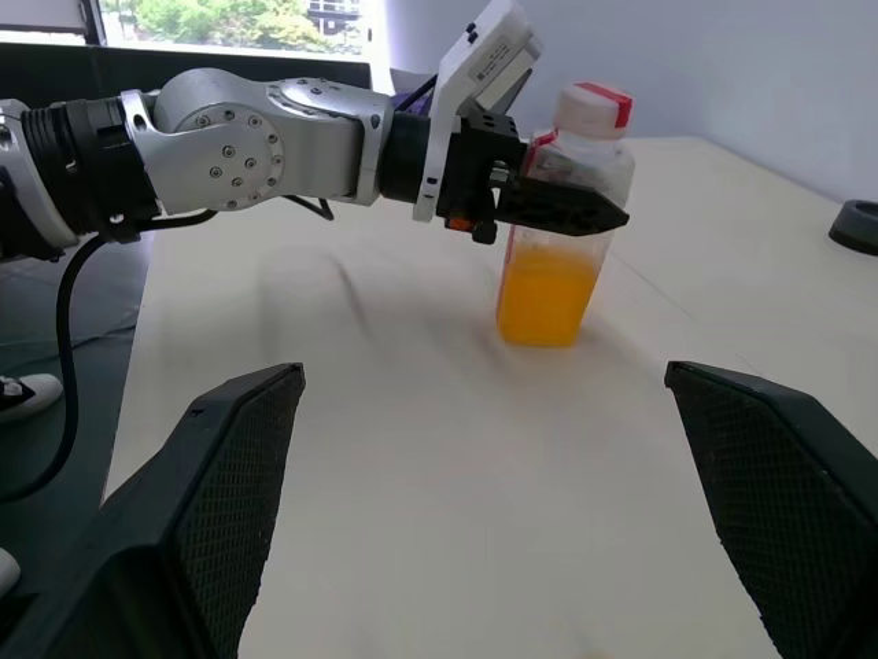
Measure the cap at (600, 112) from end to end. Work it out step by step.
Real span ≈ 3.7 cm
Edges: (558, 102), (628, 119)
Span in pixels = √((628 − 558)² + (119 − 102)²) = 72 px
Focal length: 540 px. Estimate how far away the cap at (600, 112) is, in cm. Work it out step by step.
Distance from the camera = focal length × real span ÷ span in pixels = 540 × 3.7 ÷ 72 = 27.8 cm
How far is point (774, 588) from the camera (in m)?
0.073
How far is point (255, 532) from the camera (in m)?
0.079
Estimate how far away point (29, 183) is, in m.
0.243
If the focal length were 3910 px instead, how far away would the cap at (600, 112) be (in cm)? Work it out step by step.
Distance from the camera = focal length × real span ÷ span in pixels = 3910 × 3.7 ÷ 72 = 200.9 cm
